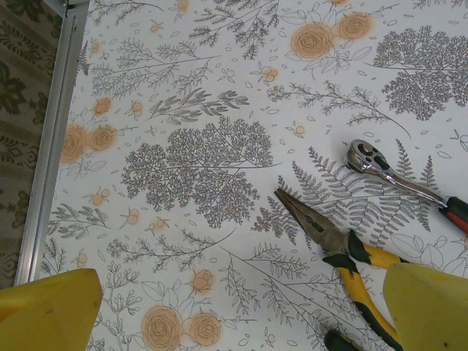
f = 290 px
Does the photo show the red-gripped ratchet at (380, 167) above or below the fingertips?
Above
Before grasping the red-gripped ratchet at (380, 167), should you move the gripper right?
Yes
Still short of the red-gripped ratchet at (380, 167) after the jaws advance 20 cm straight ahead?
No
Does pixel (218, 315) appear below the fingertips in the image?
Yes
